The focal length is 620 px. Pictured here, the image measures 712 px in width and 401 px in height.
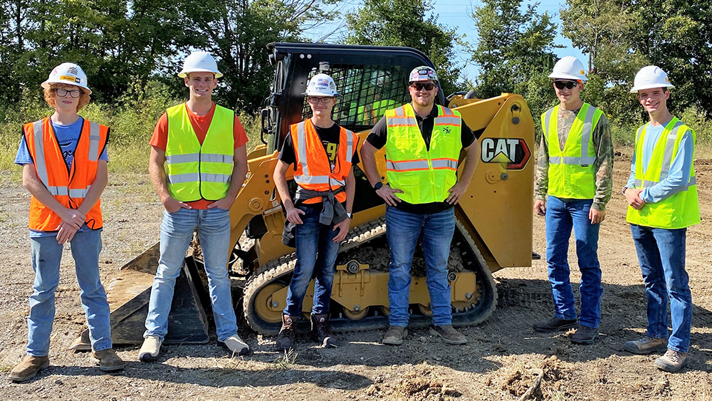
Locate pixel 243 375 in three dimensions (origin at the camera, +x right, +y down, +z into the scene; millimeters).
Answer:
(-746, 1166, 4098)

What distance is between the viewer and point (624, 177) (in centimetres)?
1454

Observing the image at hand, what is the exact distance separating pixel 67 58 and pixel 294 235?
2108 cm

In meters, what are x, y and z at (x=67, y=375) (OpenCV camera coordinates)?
(-1.88, 1.14, 4.01)

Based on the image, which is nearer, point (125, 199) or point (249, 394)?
point (249, 394)

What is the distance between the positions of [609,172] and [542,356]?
141 cm

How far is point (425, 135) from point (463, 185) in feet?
1.55

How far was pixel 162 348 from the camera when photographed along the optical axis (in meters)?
4.51

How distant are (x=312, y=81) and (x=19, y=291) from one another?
3748mm

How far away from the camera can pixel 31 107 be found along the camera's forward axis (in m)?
18.4

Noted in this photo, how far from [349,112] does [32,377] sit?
2983 millimetres

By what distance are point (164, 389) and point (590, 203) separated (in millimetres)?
3249

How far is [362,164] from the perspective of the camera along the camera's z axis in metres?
4.59

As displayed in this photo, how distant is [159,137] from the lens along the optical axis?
4.04 metres

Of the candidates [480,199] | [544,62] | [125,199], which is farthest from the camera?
[544,62]

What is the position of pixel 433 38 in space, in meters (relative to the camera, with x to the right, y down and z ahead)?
(3.17, -6.60, 25.03)

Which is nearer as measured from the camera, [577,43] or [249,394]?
[249,394]

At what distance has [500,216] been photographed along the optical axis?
17.0 ft

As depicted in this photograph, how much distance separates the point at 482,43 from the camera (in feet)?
95.0

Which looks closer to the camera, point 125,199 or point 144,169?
point 125,199

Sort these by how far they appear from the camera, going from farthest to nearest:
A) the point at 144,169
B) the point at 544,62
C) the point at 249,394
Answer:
the point at 544,62 → the point at 144,169 → the point at 249,394

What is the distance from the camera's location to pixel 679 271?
13.6 ft

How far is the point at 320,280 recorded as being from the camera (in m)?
4.57
